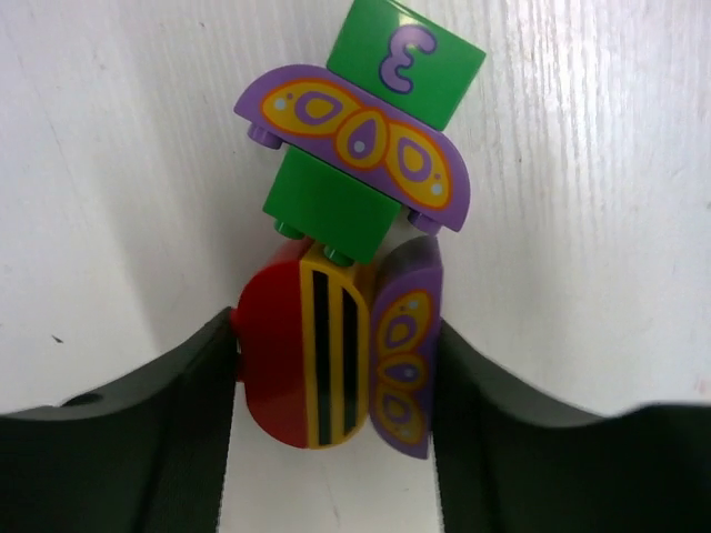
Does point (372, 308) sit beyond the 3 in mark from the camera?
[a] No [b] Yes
b
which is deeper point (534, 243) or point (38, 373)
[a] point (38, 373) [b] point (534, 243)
a
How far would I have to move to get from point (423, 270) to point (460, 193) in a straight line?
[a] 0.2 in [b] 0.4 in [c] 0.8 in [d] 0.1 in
c
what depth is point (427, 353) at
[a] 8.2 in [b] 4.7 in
b
